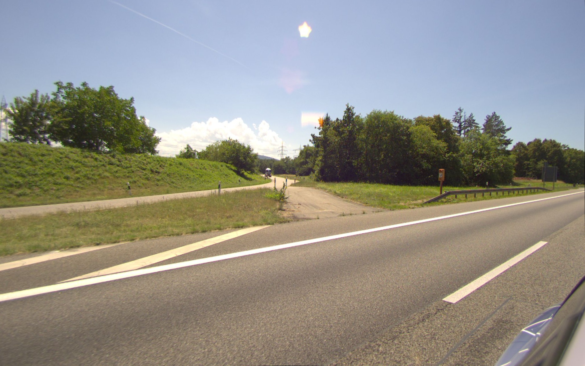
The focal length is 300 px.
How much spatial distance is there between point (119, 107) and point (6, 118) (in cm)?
908

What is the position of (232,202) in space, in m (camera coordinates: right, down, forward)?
(-2.69, 1.04, 14.49)

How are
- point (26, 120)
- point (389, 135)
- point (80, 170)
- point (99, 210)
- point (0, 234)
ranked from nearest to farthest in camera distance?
point (0, 234)
point (99, 210)
point (80, 170)
point (26, 120)
point (389, 135)

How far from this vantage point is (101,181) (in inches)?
955

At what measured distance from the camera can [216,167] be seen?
156 ft

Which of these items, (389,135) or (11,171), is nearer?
(11,171)

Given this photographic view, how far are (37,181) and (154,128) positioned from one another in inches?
908

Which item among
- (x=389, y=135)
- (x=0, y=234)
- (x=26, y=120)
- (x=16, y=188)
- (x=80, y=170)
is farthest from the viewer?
(x=389, y=135)

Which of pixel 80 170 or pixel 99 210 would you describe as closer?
pixel 99 210

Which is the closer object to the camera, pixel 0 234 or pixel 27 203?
pixel 0 234

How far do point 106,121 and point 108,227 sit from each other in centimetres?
2467

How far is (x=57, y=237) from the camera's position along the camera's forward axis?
27.0 ft

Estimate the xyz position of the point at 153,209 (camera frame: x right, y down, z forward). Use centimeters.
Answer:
(-534, 115, 1198)

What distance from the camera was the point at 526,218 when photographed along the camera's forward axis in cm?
1198

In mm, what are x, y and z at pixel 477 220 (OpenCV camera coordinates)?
(6838, 1438, 10923)

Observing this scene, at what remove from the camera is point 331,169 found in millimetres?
43526

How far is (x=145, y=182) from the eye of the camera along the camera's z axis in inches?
1091

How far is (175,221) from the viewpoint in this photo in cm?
1059

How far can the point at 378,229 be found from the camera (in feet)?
29.5

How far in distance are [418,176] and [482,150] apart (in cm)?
965

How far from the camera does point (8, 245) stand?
7013mm

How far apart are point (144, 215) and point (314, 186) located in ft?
71.6

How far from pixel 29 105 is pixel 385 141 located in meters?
38.0
